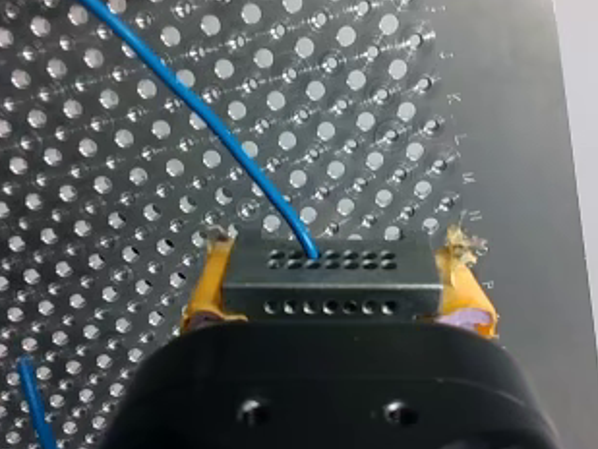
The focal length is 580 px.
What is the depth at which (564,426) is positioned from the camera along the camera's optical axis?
12.79 inches

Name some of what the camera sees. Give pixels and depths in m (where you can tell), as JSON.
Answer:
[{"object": "connector", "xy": [324, 291], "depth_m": 0.112}, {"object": "blue cable", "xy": [209, 122]}, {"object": "perforated table", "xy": [37, 184], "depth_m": 0.315}]

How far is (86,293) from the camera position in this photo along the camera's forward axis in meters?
0.333

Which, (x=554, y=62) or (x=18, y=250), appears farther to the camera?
(x=18, y=250)

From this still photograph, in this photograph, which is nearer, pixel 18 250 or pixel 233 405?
pixel 233 405

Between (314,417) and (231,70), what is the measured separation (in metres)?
0.233

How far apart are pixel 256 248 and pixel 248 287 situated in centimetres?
1.3

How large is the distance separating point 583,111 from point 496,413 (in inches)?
9.57

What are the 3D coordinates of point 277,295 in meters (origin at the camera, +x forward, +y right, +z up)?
(0.114, -0.004, -0.014)

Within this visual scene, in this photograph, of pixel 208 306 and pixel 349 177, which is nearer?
pixel 208 306

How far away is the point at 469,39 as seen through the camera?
0.866 ft

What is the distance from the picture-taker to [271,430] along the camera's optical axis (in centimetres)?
7.1

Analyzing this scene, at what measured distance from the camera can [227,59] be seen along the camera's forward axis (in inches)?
11.05

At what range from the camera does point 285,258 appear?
0.395 feet

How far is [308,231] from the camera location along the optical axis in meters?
0.305

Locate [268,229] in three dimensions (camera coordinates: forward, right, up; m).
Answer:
(0.307, -0.016, -0.003)

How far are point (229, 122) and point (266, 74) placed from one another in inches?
1.20

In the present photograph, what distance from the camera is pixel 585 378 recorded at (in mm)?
313
